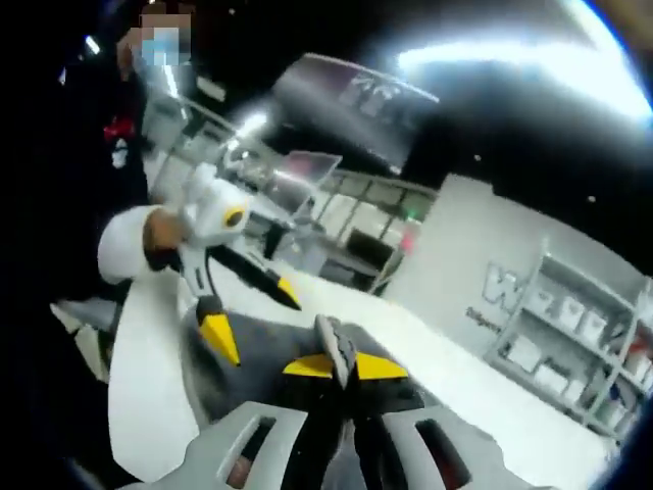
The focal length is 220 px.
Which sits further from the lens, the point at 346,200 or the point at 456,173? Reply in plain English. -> The point at 346,200 is deeper.
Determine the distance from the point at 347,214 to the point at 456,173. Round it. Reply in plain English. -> About 9 feet, straight-line.
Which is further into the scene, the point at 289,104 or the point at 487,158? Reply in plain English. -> The point at 487,158 lies farther out.
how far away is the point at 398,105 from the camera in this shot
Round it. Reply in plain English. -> Roughly 2 feet.
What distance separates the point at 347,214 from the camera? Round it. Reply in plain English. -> Its depth is about 16 feet.
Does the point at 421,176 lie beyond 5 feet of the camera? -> yes
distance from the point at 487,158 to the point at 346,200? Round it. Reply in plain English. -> I'd say 11 feet.
